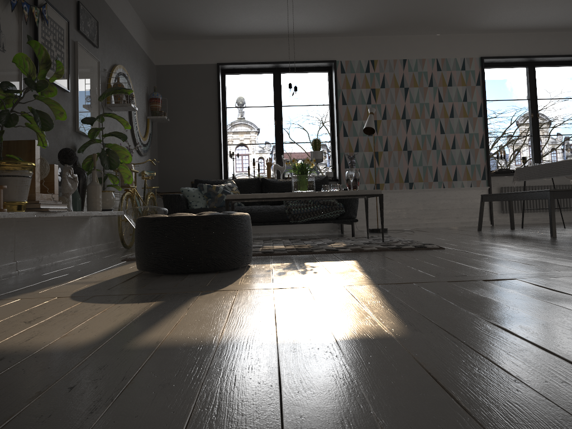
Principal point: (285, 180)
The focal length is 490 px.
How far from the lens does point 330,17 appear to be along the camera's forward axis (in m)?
6.87

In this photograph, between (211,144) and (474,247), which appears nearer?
(474,247)

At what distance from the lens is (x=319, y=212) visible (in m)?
5.74

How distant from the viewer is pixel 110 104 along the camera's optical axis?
5.13m

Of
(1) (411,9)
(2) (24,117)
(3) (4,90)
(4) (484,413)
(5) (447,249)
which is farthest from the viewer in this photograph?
(1) (411,9)

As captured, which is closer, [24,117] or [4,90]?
[4,90]

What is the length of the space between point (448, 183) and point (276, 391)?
23.3 feet

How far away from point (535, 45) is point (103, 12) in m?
6.41

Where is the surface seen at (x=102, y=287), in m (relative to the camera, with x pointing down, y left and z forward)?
(0.53, 0.90, 2.42)

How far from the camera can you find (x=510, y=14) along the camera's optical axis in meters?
7.00

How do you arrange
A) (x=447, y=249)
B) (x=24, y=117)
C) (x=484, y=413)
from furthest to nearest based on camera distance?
(x=447, y=249) → (x=24, y=117) → (x=484, y=413)

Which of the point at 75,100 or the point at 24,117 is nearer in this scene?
the point at 24,117

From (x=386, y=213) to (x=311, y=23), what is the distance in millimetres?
3016

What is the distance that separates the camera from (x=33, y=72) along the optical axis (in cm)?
284

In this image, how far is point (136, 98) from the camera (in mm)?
6356

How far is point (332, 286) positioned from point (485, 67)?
6.84 m

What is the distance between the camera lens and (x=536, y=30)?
7680 mm

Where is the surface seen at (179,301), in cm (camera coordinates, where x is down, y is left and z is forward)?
(48, 42, 196)

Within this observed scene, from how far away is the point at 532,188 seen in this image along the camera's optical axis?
25.7 ft

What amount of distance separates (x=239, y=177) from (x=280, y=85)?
3084 centimetres

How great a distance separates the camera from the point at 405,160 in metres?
7.59

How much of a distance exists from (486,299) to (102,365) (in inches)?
51.8

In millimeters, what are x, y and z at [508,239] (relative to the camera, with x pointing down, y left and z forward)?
(550, -2067, 4588)
